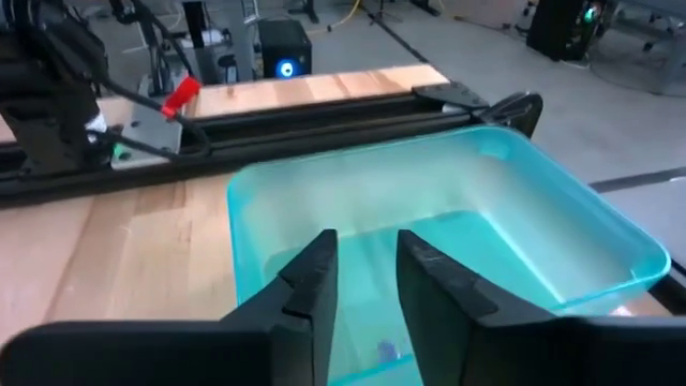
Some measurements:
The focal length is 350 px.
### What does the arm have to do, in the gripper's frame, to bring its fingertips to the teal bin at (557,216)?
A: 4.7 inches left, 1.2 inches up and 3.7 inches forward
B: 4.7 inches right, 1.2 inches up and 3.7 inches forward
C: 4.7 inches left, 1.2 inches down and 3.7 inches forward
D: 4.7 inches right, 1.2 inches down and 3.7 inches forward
D

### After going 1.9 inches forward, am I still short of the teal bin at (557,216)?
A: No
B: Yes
B

